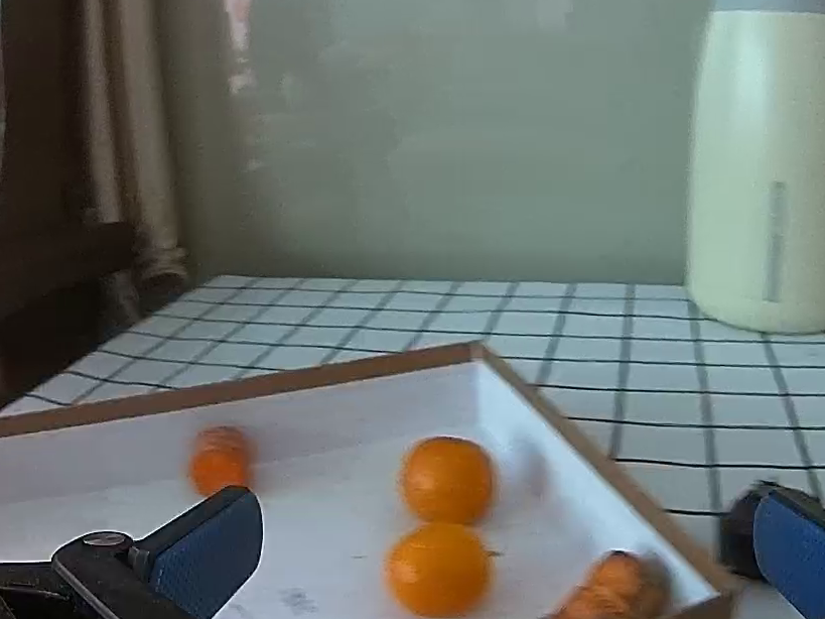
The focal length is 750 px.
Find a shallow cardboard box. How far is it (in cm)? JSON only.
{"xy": [26, 482], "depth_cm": 30.0}
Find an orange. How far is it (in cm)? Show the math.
Pixel: (440, 569)
Edge pixels: (386, 570), (491, 570)
Size in the image = 491 - 386 = 105 px
Physical size ≈ 3.5 cm
Depth = focal length × physical size / size in the image = 750 × 3.5 / 105 = 25.0 cm
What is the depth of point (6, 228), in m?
0.526
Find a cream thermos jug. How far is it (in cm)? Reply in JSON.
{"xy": [782, 136], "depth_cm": 45.1}
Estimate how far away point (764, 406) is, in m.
0.395
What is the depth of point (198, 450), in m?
0.316
